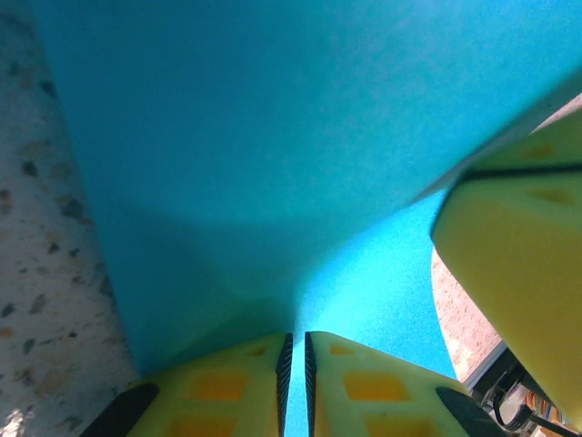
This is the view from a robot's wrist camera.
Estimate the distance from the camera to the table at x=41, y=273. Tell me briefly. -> That's 48 mm.
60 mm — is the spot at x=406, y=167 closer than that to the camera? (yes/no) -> No
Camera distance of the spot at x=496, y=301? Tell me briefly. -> Maybe 60 mm.
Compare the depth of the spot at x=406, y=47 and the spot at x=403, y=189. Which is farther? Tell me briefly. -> The spot at x=403, y=189, by depth.
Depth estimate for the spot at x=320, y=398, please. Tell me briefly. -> Close to 62 mm.
